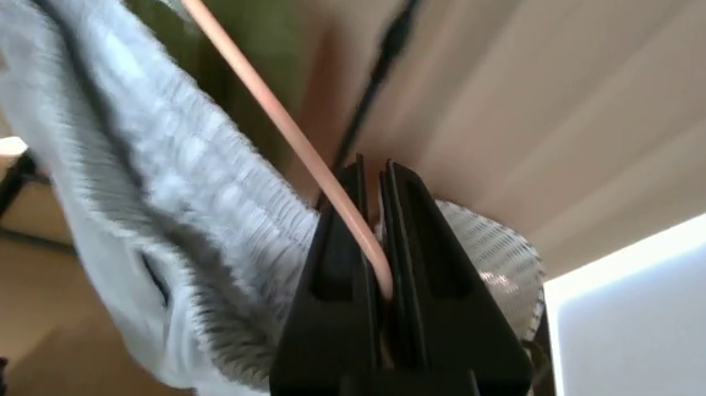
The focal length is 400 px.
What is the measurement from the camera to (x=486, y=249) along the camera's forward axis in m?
0.881

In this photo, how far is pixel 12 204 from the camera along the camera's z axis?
94.7cm

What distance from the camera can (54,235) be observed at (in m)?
0.951

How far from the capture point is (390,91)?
819mm

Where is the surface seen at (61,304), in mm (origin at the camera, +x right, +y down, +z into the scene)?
(-672, 247, 903)

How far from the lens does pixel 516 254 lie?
0.858 meters

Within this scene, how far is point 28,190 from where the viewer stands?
0.970 metres

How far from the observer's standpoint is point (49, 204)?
3.196 ft

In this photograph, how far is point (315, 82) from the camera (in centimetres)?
81.7

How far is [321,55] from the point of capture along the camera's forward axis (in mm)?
751
